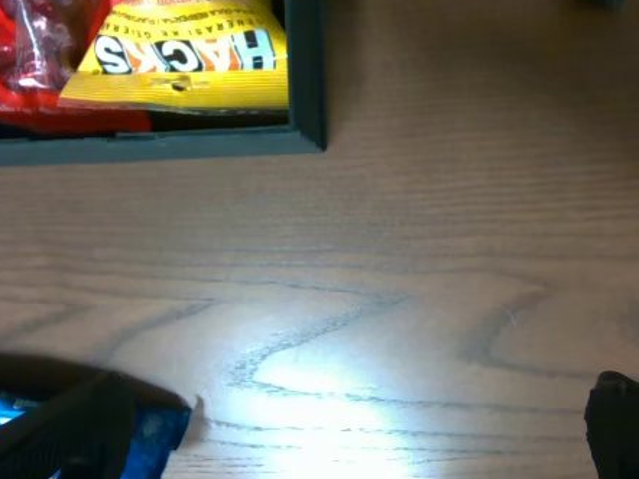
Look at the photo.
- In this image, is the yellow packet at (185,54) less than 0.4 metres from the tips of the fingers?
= yep
